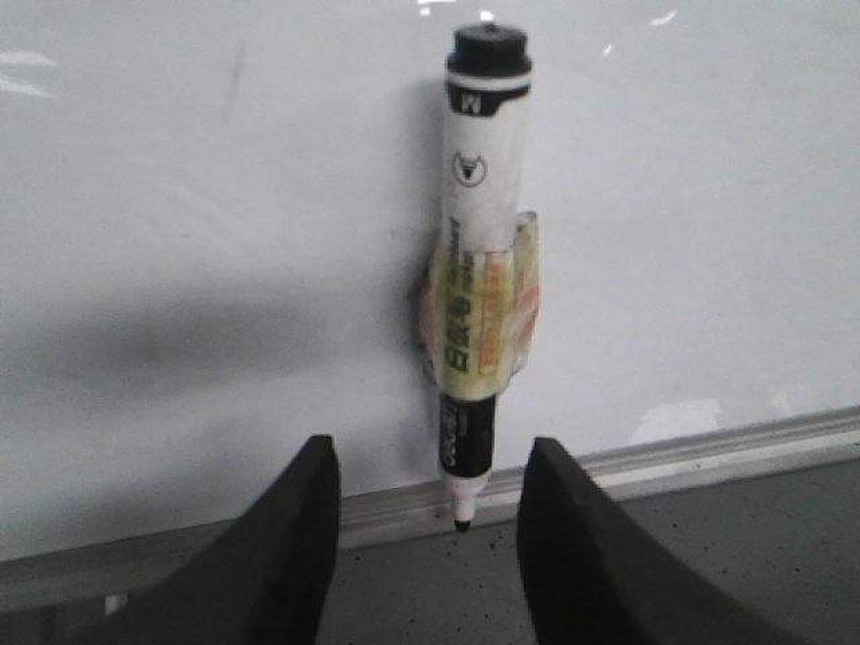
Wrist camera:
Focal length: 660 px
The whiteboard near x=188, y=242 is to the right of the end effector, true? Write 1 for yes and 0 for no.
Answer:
0
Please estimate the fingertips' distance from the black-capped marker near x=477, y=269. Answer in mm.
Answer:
I'd put it at 44 mm.
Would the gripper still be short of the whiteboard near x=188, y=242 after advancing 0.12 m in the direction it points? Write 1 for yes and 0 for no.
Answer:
0
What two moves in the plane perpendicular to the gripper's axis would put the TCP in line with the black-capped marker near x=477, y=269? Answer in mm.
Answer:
Shift 10 mm right and 29 mm up.
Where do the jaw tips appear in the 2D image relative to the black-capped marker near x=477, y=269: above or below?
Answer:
In the 2D image, the jaw tips are below the black-capped marker near x=477, y=269.
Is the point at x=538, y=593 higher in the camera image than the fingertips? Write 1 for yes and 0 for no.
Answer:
0.
